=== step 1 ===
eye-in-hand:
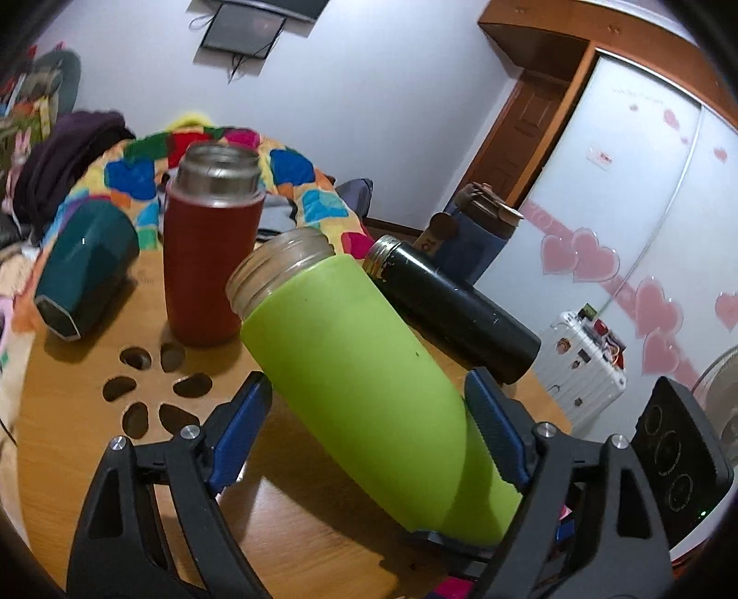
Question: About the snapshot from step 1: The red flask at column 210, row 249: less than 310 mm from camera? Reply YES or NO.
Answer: YES

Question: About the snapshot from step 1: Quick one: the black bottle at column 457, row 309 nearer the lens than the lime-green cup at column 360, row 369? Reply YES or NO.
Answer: NO

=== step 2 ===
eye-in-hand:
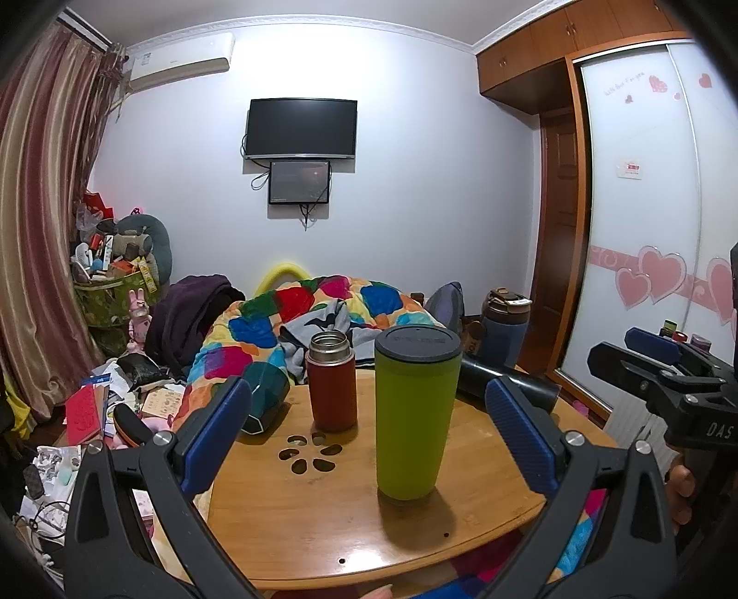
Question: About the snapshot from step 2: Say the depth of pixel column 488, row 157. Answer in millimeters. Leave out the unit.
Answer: 2054

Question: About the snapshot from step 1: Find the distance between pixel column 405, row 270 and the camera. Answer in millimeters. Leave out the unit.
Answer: 287

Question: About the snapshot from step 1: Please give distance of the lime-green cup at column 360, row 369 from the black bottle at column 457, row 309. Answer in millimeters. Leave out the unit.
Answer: 200

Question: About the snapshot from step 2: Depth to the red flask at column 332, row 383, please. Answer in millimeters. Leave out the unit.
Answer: 321

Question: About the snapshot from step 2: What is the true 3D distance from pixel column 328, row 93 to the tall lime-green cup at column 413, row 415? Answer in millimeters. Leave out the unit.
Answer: 2124

